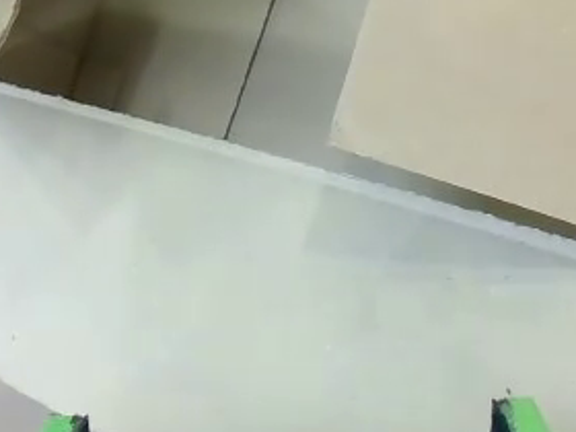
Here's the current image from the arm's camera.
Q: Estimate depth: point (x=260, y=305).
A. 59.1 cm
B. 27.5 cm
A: B. 27.5 cm
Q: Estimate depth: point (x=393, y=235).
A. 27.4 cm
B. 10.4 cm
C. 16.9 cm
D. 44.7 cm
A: A. 27.4 cm
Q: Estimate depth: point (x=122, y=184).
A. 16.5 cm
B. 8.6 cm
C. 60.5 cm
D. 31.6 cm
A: D. 31.6 cm
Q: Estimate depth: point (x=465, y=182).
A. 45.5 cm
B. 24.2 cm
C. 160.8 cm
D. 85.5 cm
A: B. 24.2 cm
